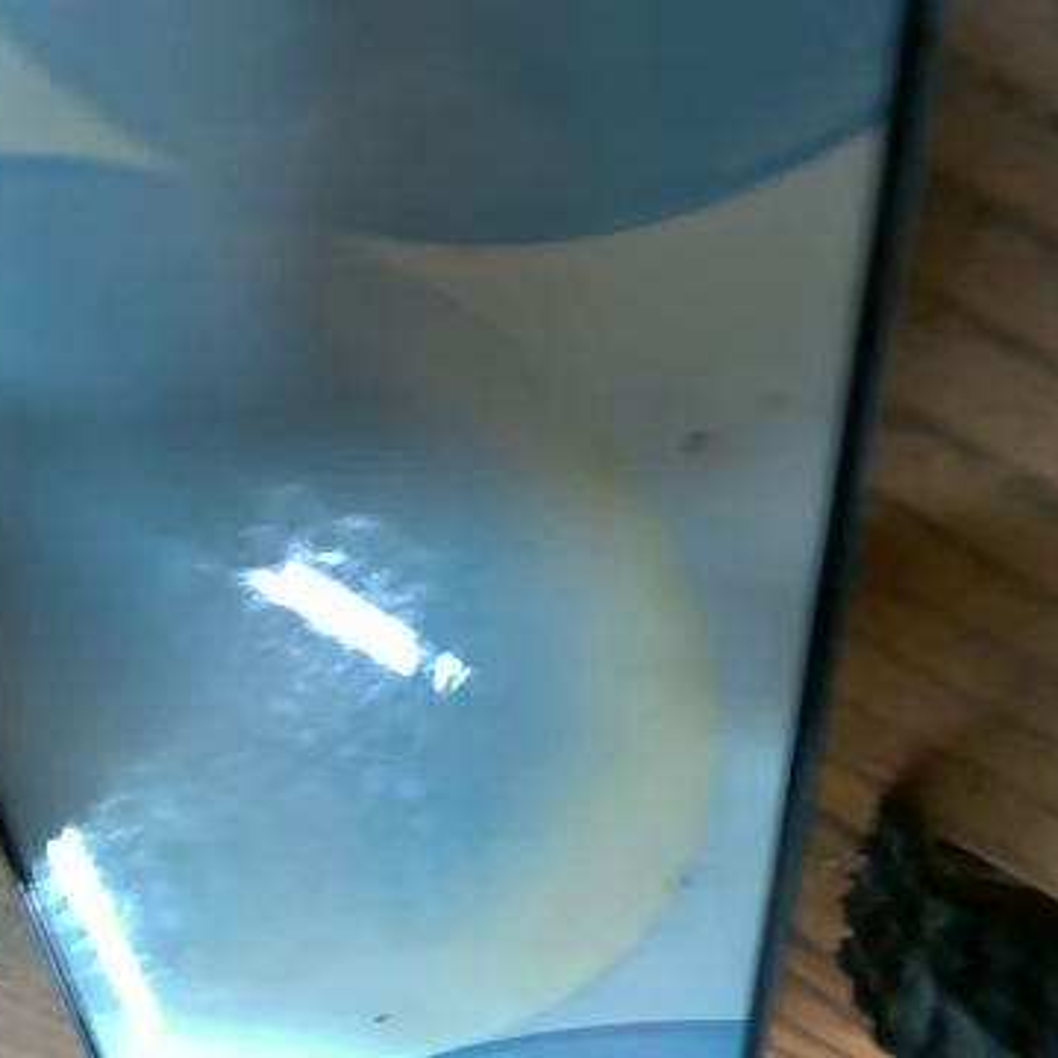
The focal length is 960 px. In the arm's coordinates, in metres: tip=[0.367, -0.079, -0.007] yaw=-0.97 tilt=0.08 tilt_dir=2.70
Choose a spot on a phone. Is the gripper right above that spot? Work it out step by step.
Phone: at (371, 530)
Spot straight below the gripper: (419, 868)
Error right in the image ≈ -0.004 m
Error up in the image ≈ 0.040 m
Image right, in the arm's axes = (cos(yaw), sin(yaw)) = (cos(-0.97), sin(-0.97)) = (0.565, -0.825)
Image up, in the arm's axes = (-sin(yaw), cos(yaw)) = (0.825, 0.565)
Move = error right × image right + error up × image up = -0.004 × (0.565, -0.825) + 0.040 × (0.825, 0.565) = (0.031, 0.026) m
Goal = tip + move = (0.367, -0.079) + (0.031, 0.026) = (0.398, -0.053) m
Length of the move = √(0.031² + 0.026²) = 0.040 m
Lined up (within 0.02 m)? 0.040 ≥ 0.02, so no
